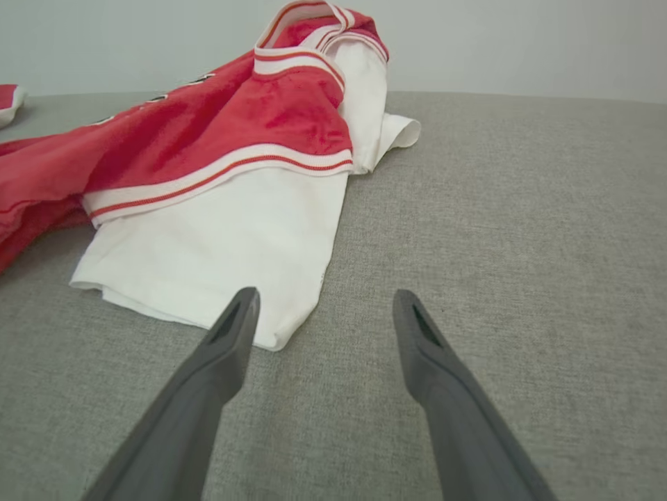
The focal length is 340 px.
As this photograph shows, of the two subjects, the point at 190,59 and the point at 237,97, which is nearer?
the point at 237,97

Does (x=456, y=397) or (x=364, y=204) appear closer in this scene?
(x=456, y=397)

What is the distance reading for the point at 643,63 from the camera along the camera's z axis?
453mm

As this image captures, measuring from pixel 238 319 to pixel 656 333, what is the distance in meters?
0.17

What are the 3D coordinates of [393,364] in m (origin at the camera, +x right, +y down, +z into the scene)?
(0.024, 0.046, 0.139)

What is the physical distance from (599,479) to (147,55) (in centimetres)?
73.8

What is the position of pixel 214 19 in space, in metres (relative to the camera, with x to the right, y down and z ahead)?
(-0.183, -0.353, 0.510)

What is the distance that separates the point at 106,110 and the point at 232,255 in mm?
291

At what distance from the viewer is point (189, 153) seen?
0.20m

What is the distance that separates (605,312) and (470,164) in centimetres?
11.8

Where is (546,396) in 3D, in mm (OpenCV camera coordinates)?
(81, 56, 130)

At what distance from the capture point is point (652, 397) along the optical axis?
12.8 cm

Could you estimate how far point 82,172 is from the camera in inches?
6.71

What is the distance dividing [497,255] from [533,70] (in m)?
0.46

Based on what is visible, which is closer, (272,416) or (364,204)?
(272,416)

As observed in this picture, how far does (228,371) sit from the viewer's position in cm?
7.9

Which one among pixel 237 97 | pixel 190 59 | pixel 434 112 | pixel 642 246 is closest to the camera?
pixel 642 246

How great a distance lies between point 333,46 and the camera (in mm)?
246

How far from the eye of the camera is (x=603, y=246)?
17.6cm

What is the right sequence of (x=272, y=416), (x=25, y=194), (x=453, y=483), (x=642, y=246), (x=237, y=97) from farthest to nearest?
(x=237, y=97)
(x=642, y=246)
(x=25, y=194)
(x=272, y=416)
(x=453, y=483)

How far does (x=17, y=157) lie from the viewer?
197mm

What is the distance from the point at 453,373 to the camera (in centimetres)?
7.7

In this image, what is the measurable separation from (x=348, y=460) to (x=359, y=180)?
0.15 m
